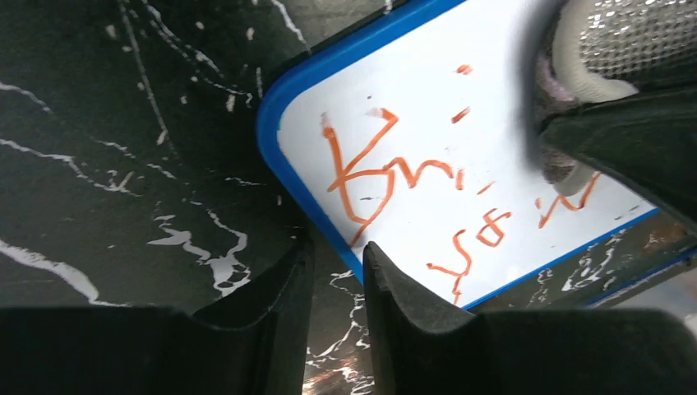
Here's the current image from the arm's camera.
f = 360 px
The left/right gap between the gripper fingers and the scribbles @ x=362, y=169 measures 0.9 cm to the right.
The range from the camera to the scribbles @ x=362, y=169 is 12.6 cm.
